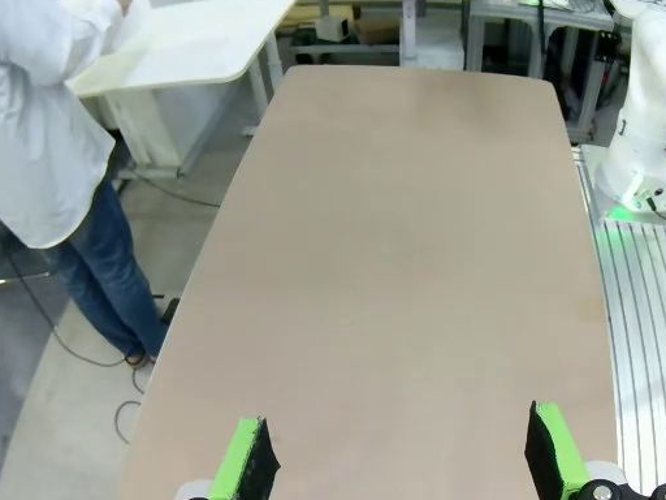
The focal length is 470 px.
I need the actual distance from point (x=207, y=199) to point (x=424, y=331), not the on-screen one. Roughly 73.1 in.
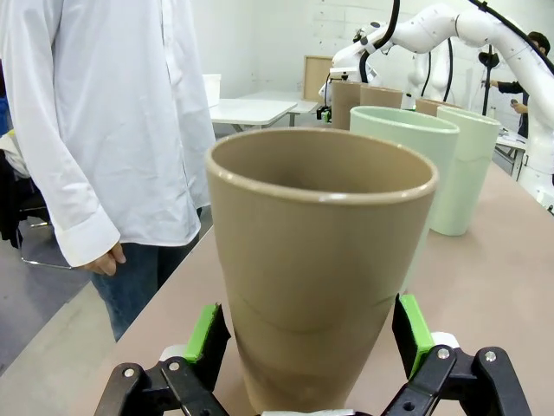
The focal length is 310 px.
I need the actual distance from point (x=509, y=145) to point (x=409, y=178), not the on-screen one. Roughly 84.5 in.
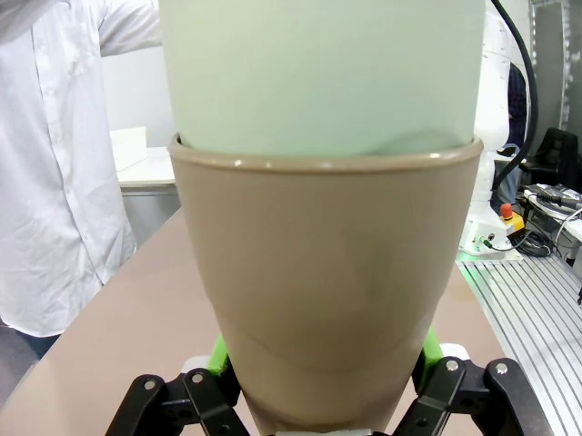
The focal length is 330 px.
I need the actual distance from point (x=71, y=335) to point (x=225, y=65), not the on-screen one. Roughly 18.9 in.
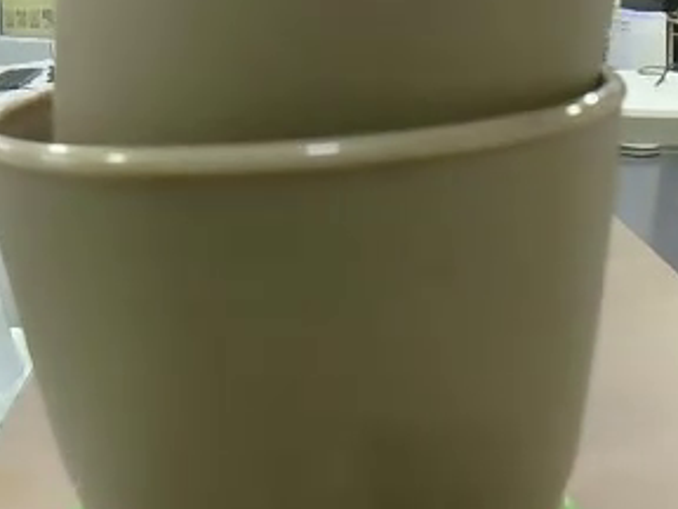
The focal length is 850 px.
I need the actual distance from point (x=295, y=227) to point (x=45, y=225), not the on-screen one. Roughly 0.9 in.
